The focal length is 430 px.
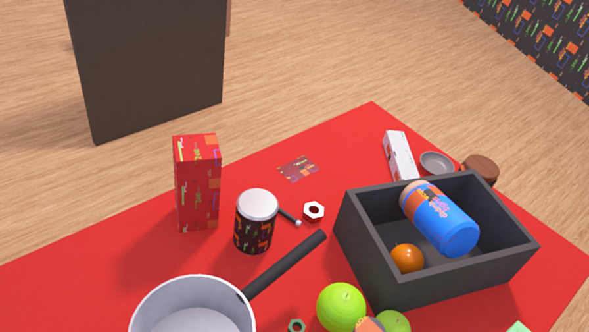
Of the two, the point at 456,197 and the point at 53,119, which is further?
the point at 53,119

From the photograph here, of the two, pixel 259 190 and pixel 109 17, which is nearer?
pixel 259 190

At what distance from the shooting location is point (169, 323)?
0.687 metres

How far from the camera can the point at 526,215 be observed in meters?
1.001

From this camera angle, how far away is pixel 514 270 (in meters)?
0.816

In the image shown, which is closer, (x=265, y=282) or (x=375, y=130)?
(x=265, y=282)

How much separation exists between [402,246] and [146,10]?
4.450ft

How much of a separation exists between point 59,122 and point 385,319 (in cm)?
179.2

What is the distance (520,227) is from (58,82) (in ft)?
7.073

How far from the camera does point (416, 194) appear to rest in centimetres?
80.6

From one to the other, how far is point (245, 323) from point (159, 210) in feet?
1.009

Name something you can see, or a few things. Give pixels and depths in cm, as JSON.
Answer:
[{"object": "nut", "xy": [296, 323], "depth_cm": 71.7}, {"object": "bowl", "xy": [436, 163], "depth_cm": 108.2}, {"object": "box", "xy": [399, 156], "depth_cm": 102.4}]

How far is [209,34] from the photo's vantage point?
191.6 cm

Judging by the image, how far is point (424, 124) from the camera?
2.396 metres

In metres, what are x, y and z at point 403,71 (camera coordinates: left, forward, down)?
(-0.701, 2.783, -0.604)

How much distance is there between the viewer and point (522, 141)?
2.421m

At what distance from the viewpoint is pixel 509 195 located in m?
2.075

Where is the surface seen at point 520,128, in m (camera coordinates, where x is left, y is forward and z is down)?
(-1.309, 2.519, -0.219)
